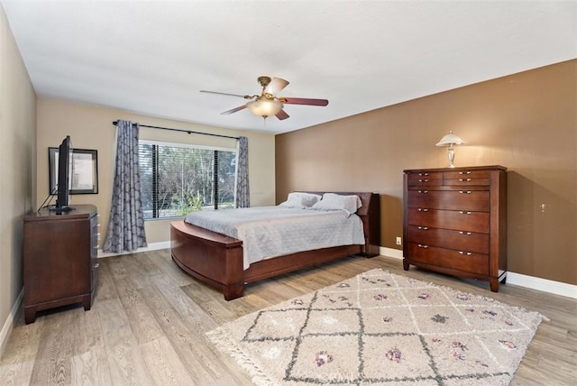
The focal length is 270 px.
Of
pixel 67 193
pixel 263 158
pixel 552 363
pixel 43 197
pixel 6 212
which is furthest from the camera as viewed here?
pixel 263 158

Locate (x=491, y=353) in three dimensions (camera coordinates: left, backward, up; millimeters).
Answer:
(-1381, -1854, -1093)

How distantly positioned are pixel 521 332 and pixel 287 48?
3070 millimetres

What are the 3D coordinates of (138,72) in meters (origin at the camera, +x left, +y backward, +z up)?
(1.70, -3.09, 1.36)

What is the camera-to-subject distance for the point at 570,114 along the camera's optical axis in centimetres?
285

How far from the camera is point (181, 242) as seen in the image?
362cm

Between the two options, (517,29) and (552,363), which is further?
(517,29)

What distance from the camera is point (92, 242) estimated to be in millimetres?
2672

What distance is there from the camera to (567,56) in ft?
9.08

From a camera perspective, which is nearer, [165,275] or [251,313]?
[251,313]

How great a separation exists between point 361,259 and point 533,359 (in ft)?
8.39

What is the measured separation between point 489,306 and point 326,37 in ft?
9.44

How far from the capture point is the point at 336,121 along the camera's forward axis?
5.30m

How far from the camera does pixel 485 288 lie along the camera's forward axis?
306 cm

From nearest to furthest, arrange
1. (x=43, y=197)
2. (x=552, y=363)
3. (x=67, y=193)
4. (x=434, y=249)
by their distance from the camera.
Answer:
(x=552, y=363) < (x=67, y=193) < (x=434, y=249) < (x=43, y=197)

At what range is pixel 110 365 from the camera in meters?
1.76

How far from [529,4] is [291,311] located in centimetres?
305

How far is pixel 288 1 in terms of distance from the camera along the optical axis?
1.94m

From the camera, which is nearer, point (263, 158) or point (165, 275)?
point (165, 275)

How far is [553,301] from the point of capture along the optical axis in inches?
107

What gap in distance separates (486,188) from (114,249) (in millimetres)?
5297

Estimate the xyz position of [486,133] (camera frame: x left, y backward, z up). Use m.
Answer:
(-2.48, -3.43, 0.75)

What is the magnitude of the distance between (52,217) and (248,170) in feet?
13.2
